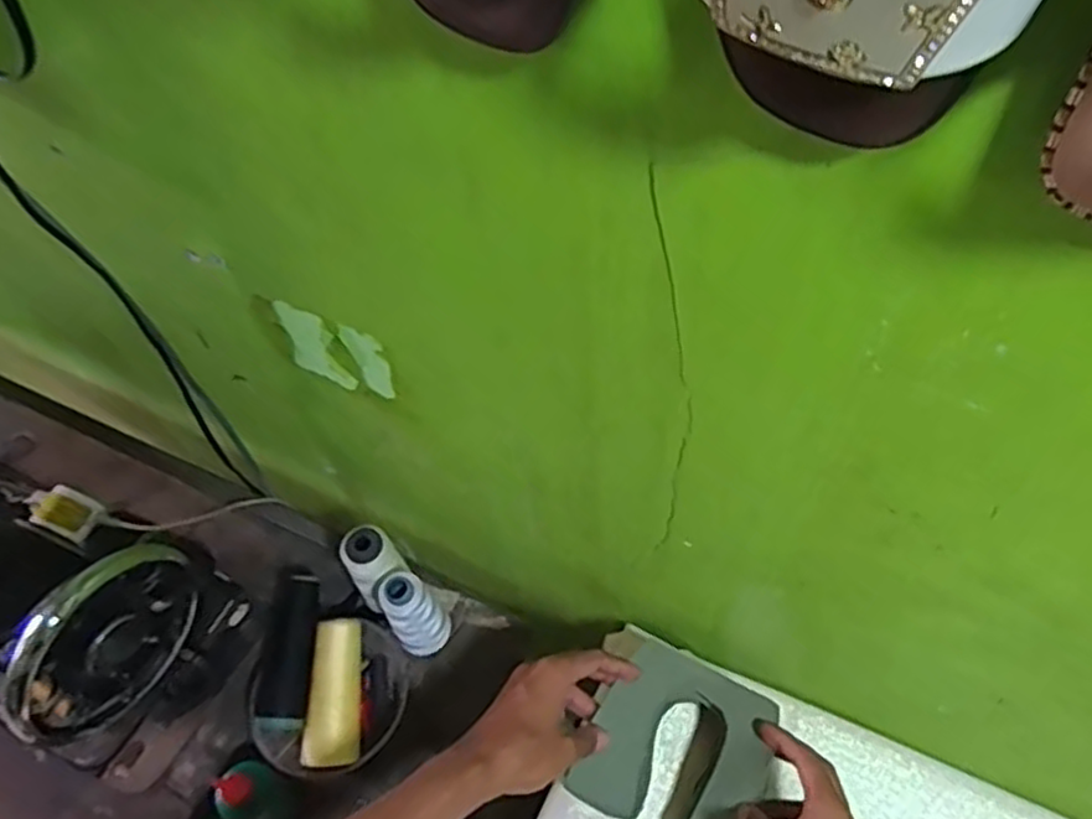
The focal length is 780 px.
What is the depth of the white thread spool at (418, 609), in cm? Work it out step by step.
Edge pixels: (385, 576), (440, 651)
Physical size ≈ 8.0 cm
Apparent size = √((440 − 385)² + (651 − 576)²) = 93 px
Depth = focal length × physical size / apparent size = 780 × 8.0 / 93 = 67.1 cm
